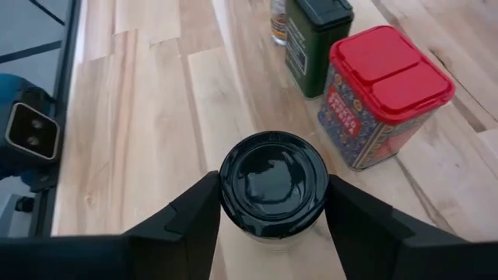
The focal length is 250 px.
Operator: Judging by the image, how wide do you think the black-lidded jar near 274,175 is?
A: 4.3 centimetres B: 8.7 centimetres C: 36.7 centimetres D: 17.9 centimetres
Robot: A
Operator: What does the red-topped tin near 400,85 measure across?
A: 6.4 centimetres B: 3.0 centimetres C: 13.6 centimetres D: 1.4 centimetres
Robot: A
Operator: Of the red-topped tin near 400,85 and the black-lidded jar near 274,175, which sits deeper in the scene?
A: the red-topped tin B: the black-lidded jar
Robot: A
